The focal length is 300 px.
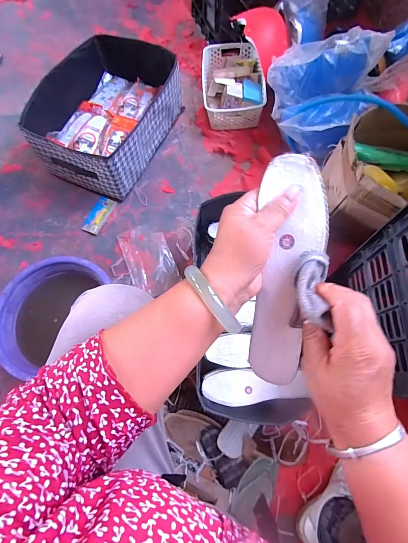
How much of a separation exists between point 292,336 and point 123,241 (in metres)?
0.686

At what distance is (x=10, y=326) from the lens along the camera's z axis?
73.8 cm

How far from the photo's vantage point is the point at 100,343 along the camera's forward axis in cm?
27.2

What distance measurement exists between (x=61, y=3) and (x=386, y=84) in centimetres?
137.8

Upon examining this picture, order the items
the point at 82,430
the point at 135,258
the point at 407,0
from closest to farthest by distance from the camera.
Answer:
the point at 82,430
the point at 135,258
the point at 407,0

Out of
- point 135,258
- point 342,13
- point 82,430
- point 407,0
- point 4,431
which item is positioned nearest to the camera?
point 4,431

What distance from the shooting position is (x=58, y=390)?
0.254 metres

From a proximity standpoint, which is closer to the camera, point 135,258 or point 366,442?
point 366,442

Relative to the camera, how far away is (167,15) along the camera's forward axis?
1281 millimetres

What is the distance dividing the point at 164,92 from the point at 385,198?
2.142 feet

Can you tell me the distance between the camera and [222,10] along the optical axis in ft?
3.277

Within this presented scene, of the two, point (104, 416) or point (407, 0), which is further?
point (407, 0)

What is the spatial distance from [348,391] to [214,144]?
0.927 m

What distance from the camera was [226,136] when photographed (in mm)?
1007

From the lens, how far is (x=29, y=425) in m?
0.232

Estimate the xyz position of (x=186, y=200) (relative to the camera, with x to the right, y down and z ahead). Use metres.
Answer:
(-0.055, -0.221, 0.943)

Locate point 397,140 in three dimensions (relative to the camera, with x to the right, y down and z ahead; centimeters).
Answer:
(50.9, -34.4, 80.0)

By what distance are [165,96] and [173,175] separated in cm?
22.0

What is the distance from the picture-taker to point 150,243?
0.886 meters

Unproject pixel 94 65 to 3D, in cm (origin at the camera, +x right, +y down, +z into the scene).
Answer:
(-35.5, -67.0, 98.7)

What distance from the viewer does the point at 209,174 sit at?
98.9 cm

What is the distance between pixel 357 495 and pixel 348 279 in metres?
0.498

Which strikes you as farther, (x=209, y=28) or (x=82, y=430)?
(x=209, y=28)
